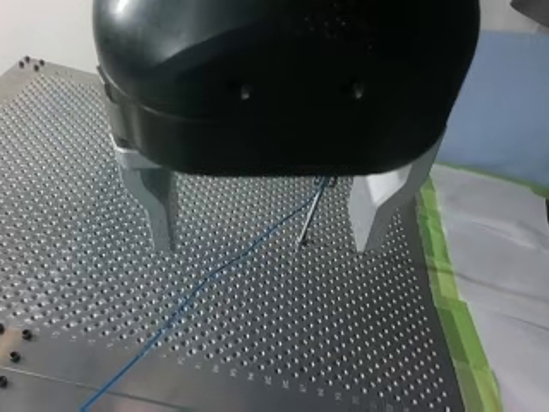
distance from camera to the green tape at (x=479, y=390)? 63.3 cm
